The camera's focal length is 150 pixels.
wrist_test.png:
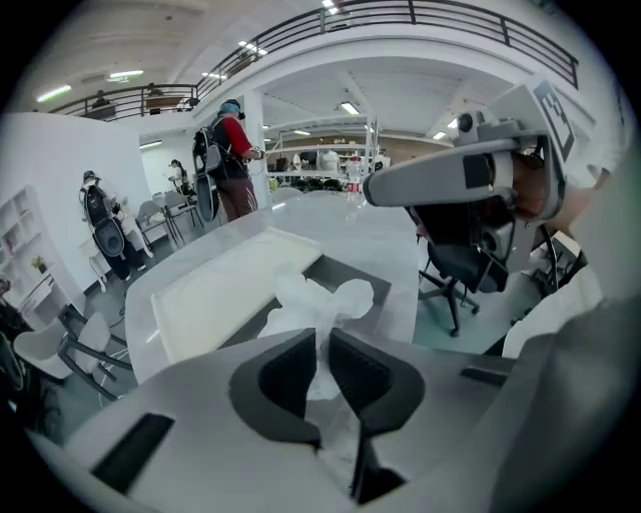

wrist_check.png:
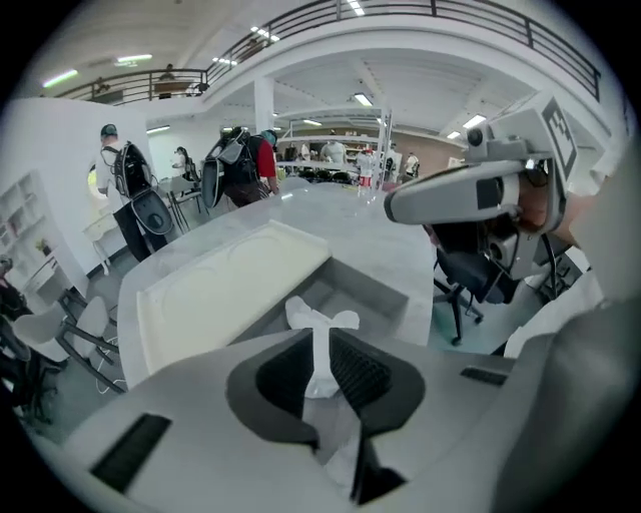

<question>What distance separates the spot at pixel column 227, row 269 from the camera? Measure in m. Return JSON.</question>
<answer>{"result_m": 0.18}</answer>
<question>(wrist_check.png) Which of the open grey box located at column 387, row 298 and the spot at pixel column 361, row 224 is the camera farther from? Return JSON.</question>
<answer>{"result": "spot at pixel column 361, row 224"}</answer>
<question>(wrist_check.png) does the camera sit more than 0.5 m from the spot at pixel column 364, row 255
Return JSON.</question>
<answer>{"result": false}</answer>
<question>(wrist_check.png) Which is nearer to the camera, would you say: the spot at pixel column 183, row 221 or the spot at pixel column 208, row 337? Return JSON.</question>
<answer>{"result": "spot at pixel column 208, row 337"}</answer>
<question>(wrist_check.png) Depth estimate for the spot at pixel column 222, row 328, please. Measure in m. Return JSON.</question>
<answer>{"result_m": 0.12}</answer>
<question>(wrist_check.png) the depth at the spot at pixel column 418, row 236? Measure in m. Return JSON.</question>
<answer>{"result_m": 0.42}</answer>
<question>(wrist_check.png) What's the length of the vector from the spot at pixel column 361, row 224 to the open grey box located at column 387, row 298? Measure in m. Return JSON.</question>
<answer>{"result_m": 0.31}</answer>
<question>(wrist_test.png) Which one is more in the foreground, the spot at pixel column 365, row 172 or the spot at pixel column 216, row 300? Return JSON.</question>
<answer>{"result": "spot at pixel column 216, row 300"}</answer>
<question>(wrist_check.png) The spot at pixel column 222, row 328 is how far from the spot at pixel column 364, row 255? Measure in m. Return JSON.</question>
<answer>{"result_m": 0.30}</answer>
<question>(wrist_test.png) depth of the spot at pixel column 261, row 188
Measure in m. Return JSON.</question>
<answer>{"result_m": 2.74}</answer>
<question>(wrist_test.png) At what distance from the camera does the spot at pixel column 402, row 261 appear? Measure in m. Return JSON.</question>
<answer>{"result_m": 0.35}</answer>
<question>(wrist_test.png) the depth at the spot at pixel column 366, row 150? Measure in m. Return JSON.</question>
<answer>{"result_m": 1.71}</answer>
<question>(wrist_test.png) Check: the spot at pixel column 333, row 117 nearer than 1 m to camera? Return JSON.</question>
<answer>{"result": false}</answer>
